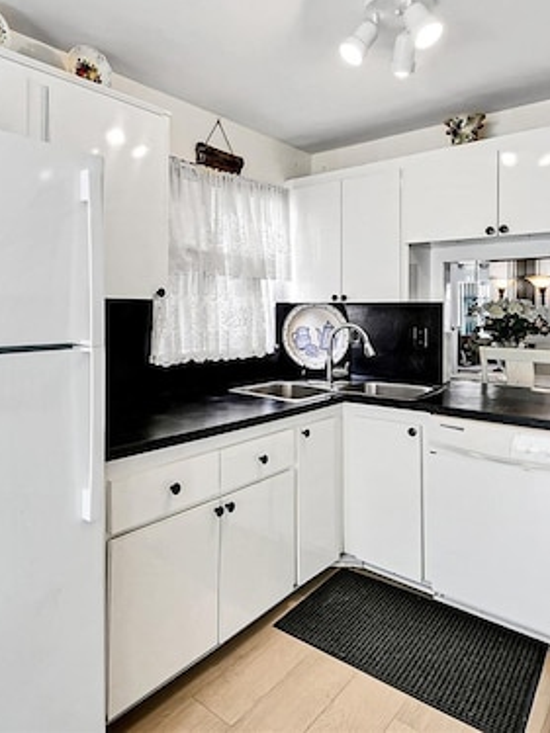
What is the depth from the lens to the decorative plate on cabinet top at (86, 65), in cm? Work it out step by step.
Edge pixels: (65, 57), (112, 73)
Real span parallel to the image plane ≈ 18.8 cm
Span in the image = √((112 - 65)² + (73 - 57)²) = 50 px
Focal length ≈ 510 px
Depth = focal length × real span / span in the image = 510 × 18.8 / 50 = 191.8 cm
